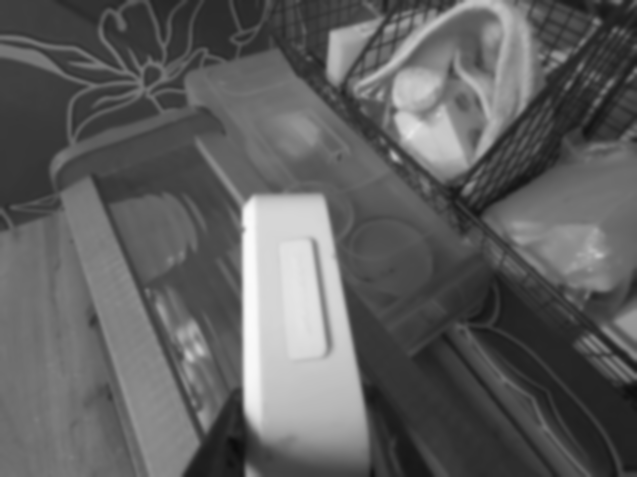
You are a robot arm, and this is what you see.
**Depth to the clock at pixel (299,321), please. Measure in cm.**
Maybe 9.1 centimeters.

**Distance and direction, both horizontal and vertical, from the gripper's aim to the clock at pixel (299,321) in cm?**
0.2 centimeters left and 2.4 centimeters up, then it's aligned.

